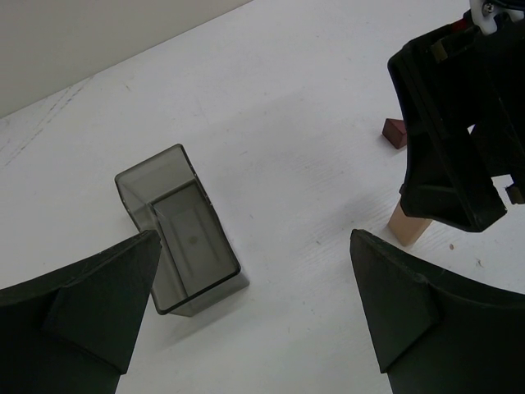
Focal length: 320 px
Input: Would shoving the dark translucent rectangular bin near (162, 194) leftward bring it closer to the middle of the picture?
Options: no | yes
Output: no
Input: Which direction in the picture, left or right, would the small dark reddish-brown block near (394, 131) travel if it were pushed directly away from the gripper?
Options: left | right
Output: right
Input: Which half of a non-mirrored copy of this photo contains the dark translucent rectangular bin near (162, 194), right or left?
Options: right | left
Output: left
